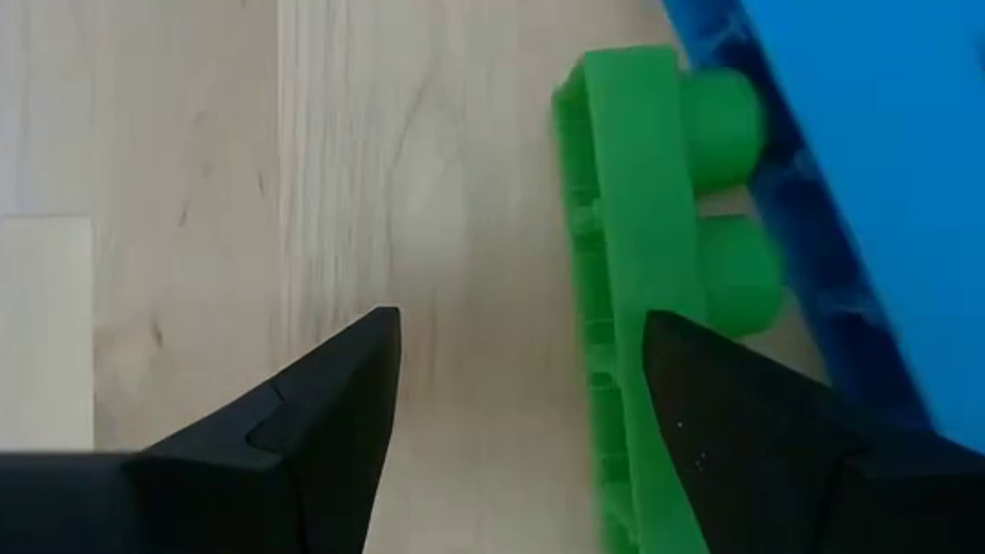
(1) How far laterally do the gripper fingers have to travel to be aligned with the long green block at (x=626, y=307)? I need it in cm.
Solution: 1.8 centimetres to the right
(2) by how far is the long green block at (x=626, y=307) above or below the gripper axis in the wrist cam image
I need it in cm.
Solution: 0.6 centimetres up
